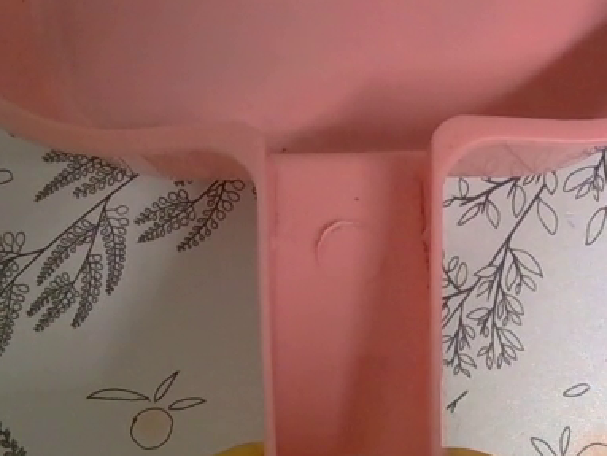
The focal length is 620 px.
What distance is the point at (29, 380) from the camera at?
124 mm

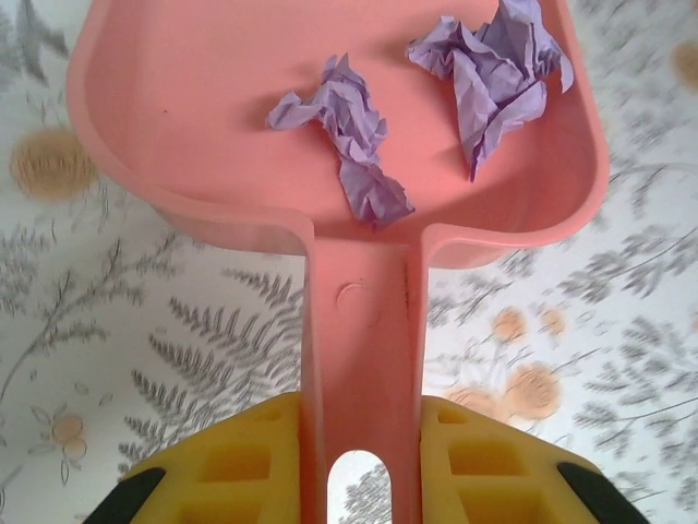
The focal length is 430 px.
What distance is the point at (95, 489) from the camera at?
190 mm

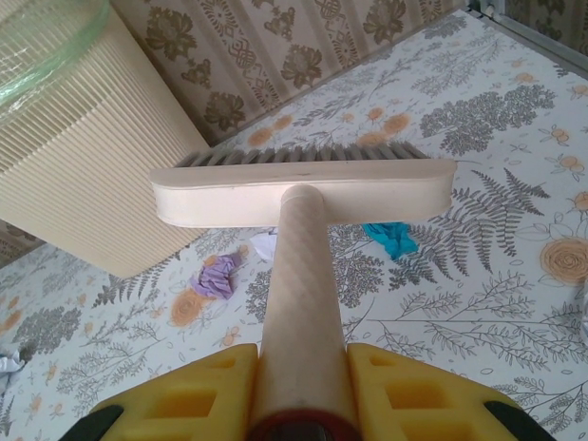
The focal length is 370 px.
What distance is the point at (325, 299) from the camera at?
100 mm

